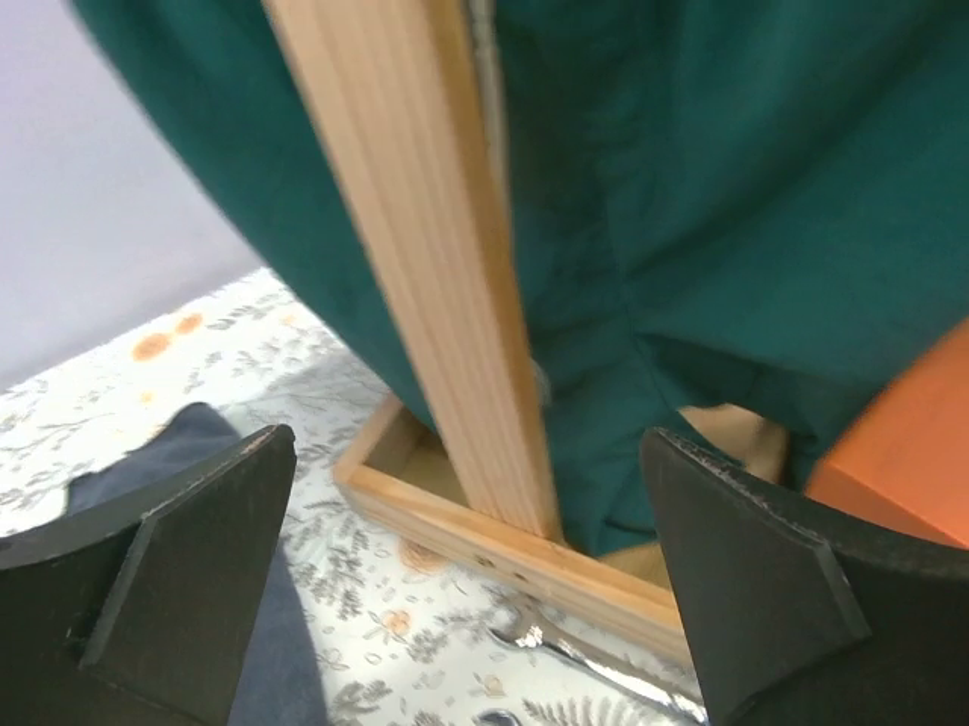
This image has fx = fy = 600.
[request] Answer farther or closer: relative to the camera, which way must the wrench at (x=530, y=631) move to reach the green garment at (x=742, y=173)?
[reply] Closer
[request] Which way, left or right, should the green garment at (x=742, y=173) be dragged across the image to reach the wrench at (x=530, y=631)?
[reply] Left
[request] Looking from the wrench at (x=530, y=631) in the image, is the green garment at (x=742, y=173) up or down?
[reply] Up
